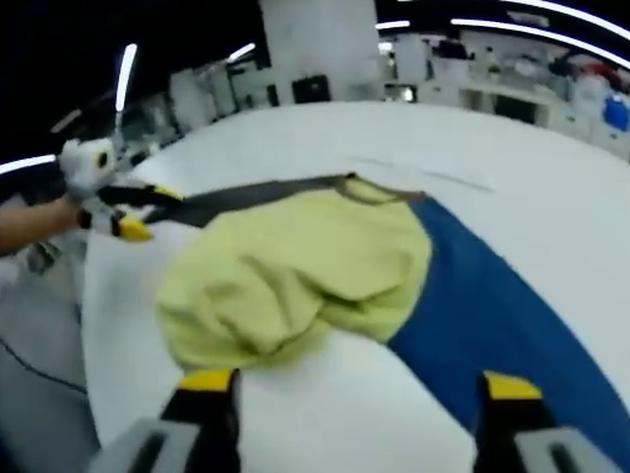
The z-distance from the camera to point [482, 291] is 7.2 inches.
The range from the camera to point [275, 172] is 19.8 inches.
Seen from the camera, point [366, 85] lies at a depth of 99.2 inches.
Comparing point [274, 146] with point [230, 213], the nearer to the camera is point [230, 213].
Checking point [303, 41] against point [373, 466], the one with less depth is point [373, 466].
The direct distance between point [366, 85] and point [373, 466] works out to 121.6 inches.
